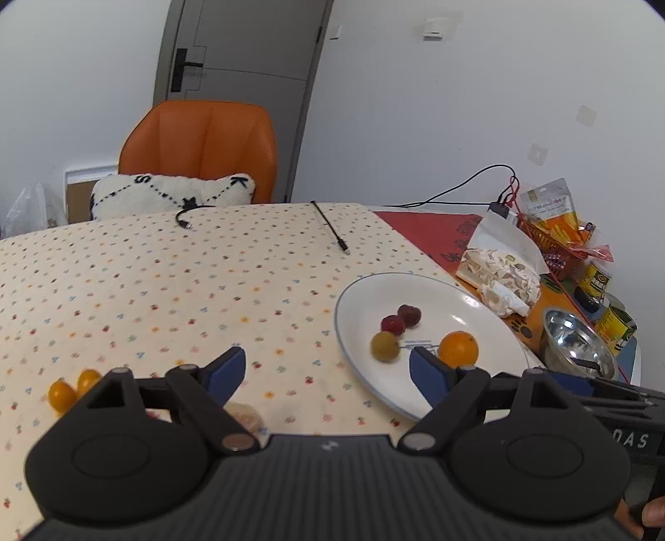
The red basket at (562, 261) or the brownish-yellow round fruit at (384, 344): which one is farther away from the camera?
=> the red basket
